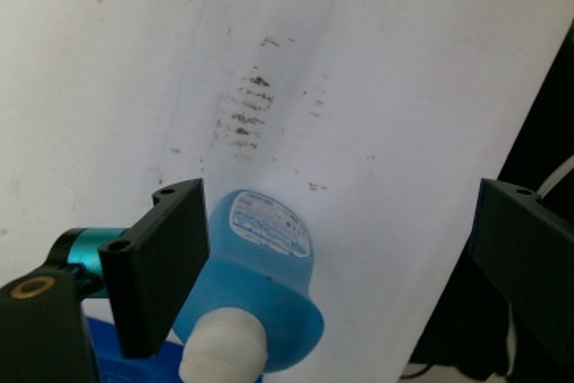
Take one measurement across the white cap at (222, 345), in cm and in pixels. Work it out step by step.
True size ≈ 3.2 cm
Endpoints: (185, 345), (265, 345)
Apparent size = 265 - 185 = 80 px
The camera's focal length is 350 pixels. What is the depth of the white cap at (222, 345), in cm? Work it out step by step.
Depth = focal length · true size / apparent size = 350 · 3.2 / 80 = 14.0 cm
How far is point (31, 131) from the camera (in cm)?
29.5
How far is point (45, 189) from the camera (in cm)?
30.6
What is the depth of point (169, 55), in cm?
28.9
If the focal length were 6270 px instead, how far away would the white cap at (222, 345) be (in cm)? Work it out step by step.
Depth = focal length · true size / apparent size = 6270 · 3.2 / 80 = 250.8 cm
